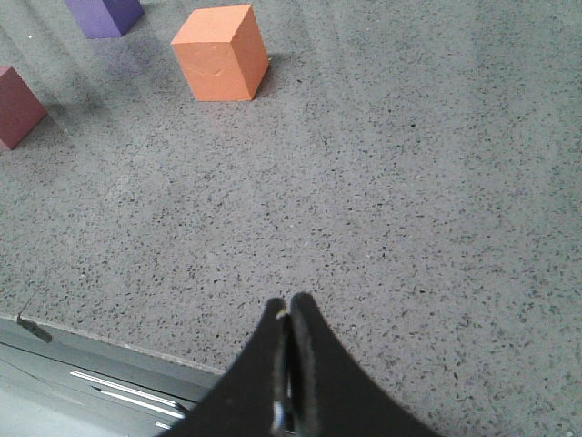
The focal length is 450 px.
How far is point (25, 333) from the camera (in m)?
0.34
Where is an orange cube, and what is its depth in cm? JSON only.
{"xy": [219, 47], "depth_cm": 38.4}
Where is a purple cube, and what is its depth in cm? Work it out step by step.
Location: (102, 18)
Edge pixels: (75, 19), (137, 19)
Size in pixels = 137 - 75 = 62 px
Real size ≈ 7.7 cm
Depth = focal length × real size / size in pixels = 450 × 7.7 / 62 = 55.9 cm
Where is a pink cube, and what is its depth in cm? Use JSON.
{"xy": [23, 111], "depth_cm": 46.3}
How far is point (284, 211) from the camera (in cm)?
32.3
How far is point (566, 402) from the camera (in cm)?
20.9
